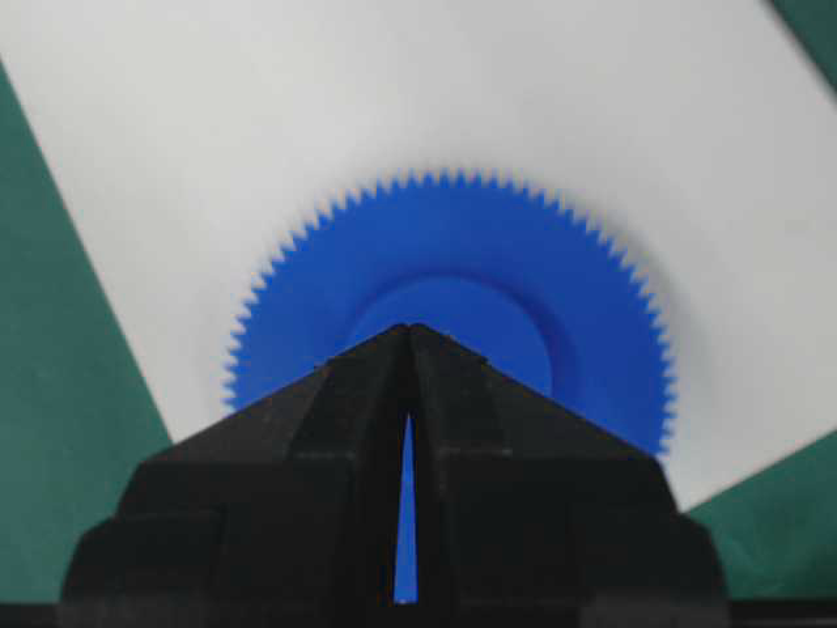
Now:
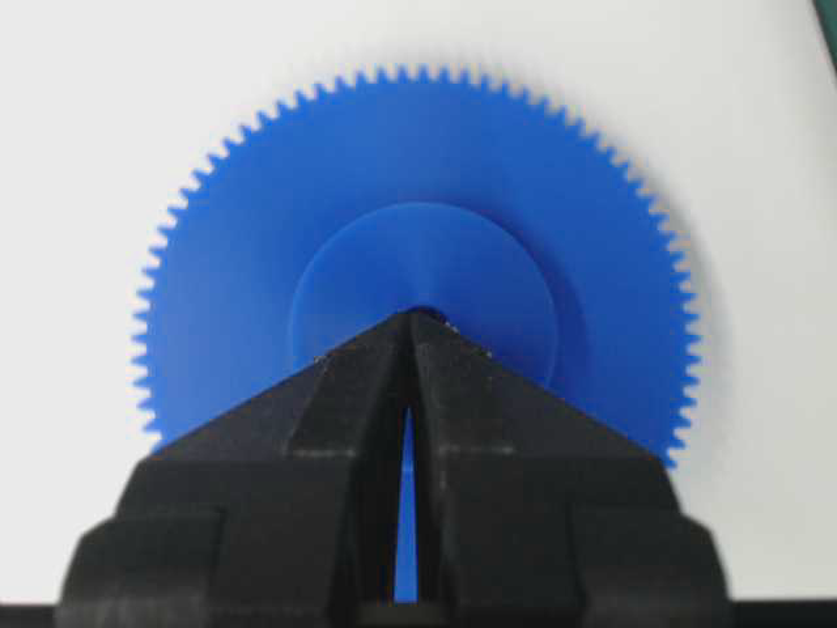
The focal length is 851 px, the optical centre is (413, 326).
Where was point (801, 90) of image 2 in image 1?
out of view
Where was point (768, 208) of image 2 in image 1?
out of view
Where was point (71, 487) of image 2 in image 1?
out of view
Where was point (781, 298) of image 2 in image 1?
out of view
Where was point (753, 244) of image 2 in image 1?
out of view
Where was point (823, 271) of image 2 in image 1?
out of view
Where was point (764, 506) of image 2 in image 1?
out of view
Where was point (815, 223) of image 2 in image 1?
out of view
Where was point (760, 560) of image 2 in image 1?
out of view
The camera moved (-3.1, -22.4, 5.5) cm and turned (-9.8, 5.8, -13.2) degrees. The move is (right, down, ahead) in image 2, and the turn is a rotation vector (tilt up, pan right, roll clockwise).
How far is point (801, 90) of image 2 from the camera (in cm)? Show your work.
Match in image 1: out of view, so can't triangulate
Estimated depth ≈ 16.1 cm
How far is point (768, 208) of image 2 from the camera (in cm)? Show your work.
Match in image 1: out of view, so can't triangulate
Estimated depth ≈ 16.1 cm
